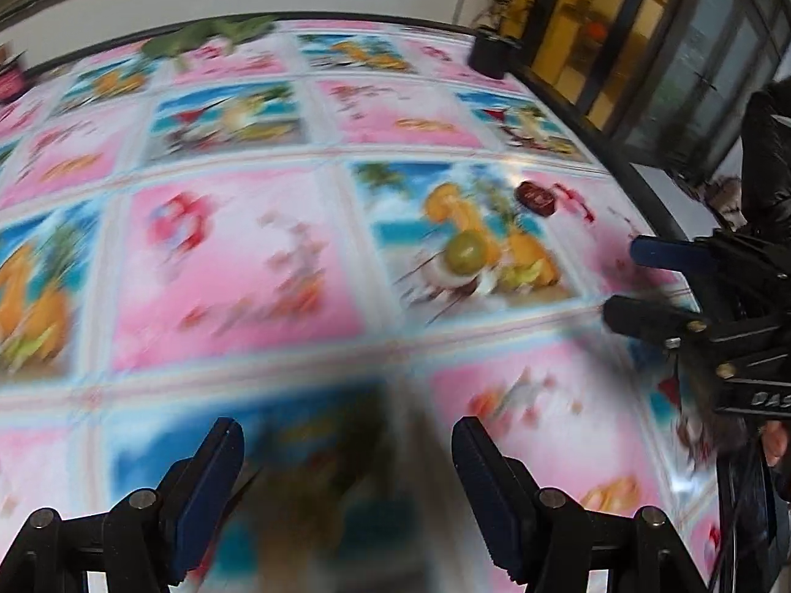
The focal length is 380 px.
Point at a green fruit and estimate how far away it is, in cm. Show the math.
Location: (465, 258)
Endpoints: (461, 232), (468, 275)
Size in pixels = √((468 - 461)² + (275 - 232)²) = 44 px
True size ≈ 2.4 cm
Distance from the camera = focal length · true size / size in pixels = 380 · 2.4 / 44 = 20.7 cm
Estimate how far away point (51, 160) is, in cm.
22.5
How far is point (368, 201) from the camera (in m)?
0.225
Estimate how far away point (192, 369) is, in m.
0.159
